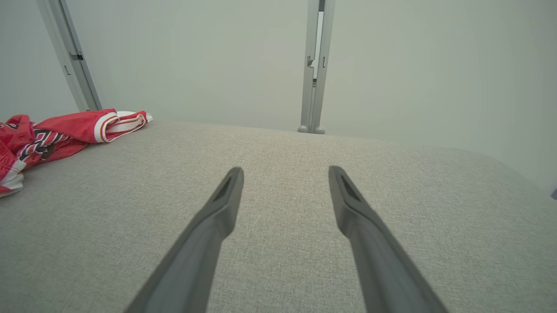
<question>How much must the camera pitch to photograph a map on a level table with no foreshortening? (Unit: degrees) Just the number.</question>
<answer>57</answer>
